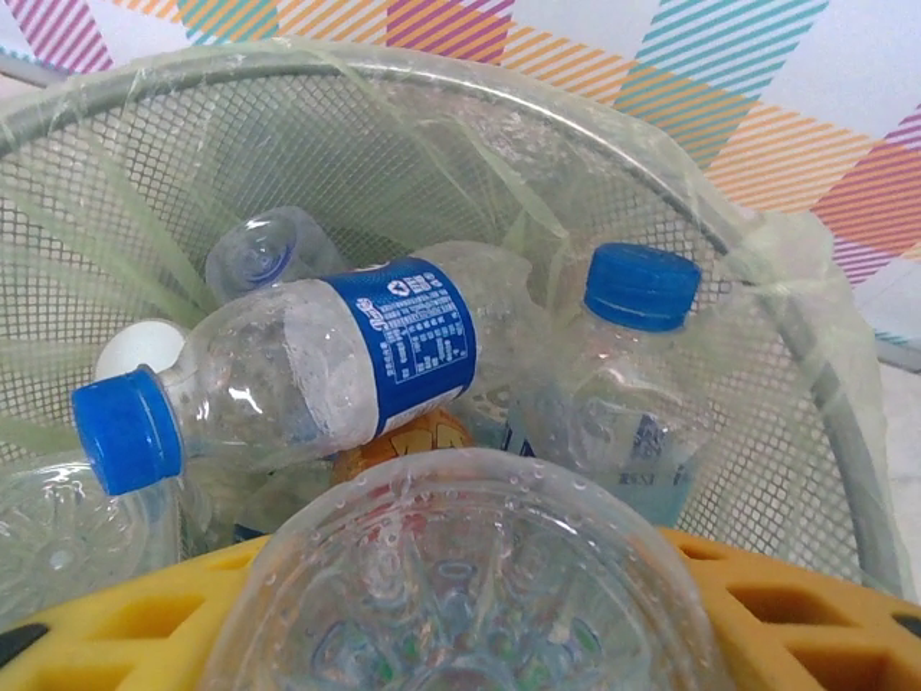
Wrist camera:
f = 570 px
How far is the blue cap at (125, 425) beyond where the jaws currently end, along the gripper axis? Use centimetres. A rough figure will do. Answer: Something like 5 centimetres.
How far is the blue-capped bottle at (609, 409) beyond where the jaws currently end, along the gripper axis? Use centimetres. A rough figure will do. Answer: Something like 8 centimetres.
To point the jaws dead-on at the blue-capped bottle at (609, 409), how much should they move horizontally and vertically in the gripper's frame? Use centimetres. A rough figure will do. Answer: It's 5 centimetres to the right and 2 centimetres down.
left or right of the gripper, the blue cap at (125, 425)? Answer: Should be left.
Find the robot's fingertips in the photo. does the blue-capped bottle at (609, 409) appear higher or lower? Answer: In the photo, the blue-capped bottle at (609, 409) appears higher than the robot's fingertips.
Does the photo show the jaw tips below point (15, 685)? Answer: No.
